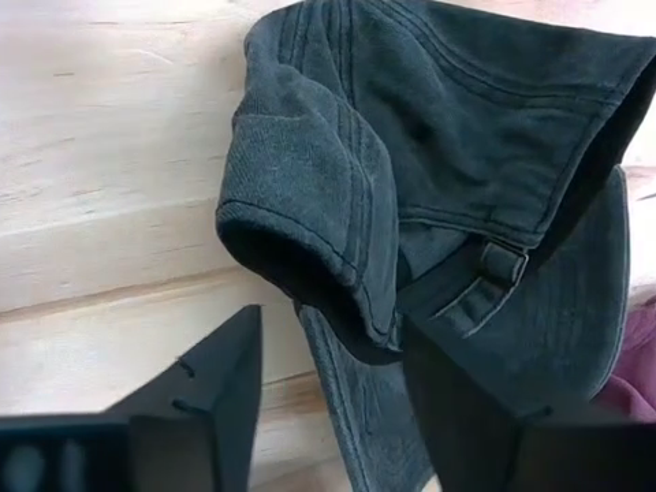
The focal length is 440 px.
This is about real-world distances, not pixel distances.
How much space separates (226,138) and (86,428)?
17.3 centimetres

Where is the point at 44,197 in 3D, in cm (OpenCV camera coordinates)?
(-11.6, -2.0, 17.2)

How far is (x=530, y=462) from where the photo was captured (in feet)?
0.20

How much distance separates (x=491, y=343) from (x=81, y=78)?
21.8cm

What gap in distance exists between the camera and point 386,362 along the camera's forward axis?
0.14 metres

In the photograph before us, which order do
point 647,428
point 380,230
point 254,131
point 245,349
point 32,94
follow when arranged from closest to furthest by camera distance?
point 647,428, point 245,349, point 254,131, point 380,230, point 32,94

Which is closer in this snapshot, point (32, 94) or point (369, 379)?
point (369, 379)

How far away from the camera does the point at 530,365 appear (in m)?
0.22

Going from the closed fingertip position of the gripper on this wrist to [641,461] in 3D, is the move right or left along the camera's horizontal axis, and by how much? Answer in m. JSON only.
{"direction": "right", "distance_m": 0.028}

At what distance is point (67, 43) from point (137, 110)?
0.04m

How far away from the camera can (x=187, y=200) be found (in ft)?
0.62

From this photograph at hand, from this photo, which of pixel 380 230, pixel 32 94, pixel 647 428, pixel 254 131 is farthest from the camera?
pixel 32 94

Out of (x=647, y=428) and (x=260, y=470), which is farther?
(x=260, y=470)

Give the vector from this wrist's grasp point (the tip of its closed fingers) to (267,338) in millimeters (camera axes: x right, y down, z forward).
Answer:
(-31, 23, 93)

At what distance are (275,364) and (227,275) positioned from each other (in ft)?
0.15

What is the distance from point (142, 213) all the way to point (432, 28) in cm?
15.1

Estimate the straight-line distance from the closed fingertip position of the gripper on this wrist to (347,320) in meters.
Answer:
0.01

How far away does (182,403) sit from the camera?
59 mm

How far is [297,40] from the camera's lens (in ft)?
0.58

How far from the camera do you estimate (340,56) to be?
191mm

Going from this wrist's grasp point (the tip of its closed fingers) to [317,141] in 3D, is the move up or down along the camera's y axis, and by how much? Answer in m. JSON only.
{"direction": "up", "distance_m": 0.046}

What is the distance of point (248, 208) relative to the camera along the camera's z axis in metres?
0.09

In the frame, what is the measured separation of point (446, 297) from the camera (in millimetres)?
204

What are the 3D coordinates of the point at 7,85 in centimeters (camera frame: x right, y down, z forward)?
(-12.8, -6.4, 16.7)

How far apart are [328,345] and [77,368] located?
4.84 inches

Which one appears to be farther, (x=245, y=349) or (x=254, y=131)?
(x=254, y=131)

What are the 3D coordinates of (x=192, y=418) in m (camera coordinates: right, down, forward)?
(-0.017, 0.022, 0.055)
